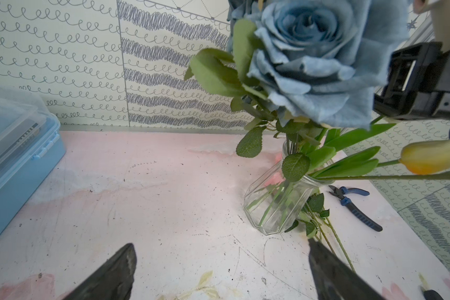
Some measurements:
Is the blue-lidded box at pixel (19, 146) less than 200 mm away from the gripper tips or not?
no
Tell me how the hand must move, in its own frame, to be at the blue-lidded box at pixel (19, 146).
left: 309 mm, down: 24 mm, forward: 180 mm
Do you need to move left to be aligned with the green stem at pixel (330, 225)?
no
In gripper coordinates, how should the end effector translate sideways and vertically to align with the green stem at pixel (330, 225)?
right: 260 mm, down: 250 mm
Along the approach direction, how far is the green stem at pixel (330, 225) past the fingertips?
approximately 244 mm
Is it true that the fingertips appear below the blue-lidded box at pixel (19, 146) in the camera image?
yes
